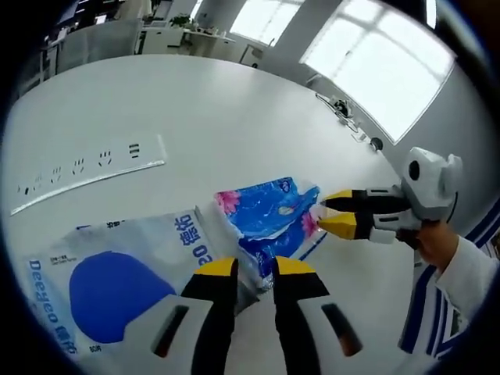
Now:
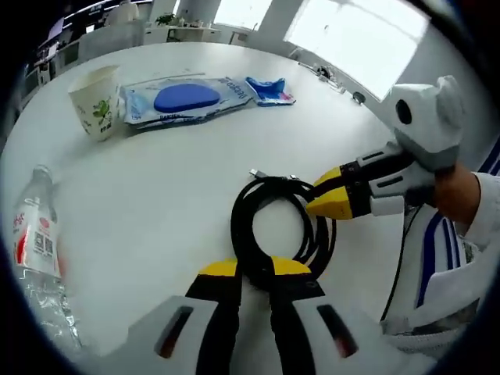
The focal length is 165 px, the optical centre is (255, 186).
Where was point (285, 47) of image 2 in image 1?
[302, 71]
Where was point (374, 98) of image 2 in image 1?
[389, 140]
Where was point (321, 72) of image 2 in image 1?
[339, 107]
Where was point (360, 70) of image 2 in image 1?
[378, 107]
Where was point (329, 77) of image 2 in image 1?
[347, 115]
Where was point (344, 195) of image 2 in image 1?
moved
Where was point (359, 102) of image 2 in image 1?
[376, 149]
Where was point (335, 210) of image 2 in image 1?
moved
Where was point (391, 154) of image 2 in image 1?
moved
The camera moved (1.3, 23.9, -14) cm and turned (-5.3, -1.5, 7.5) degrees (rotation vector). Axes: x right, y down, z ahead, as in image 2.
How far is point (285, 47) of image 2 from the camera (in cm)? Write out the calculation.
In image 1: (302, 71)
Lens distortion: too large to triangulate
Depth by eye ~ 165.8 cm
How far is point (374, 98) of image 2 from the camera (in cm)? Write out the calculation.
In image 1: (389, 140)
Lens distortion: too large to triangulate
Depth by eye ~ 140.4 cm
